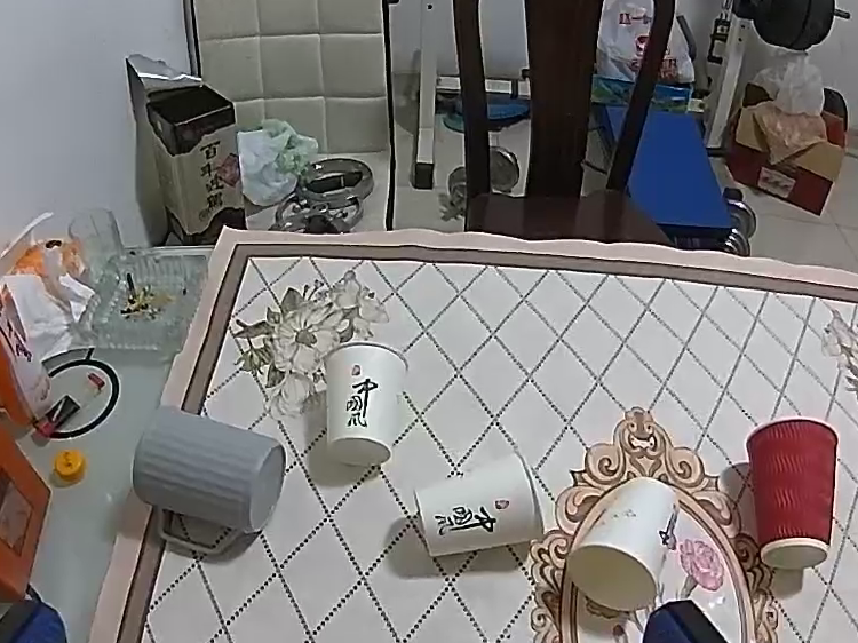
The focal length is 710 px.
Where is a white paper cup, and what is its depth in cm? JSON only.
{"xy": [366, 374], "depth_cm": 57.9}
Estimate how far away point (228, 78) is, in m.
1.34
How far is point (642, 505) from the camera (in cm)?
49.2
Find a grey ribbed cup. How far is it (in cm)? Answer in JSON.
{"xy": [201, 468], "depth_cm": 51.8}
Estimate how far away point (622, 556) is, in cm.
46.1
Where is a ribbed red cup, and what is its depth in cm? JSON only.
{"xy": [792, 452], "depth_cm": 49.3}
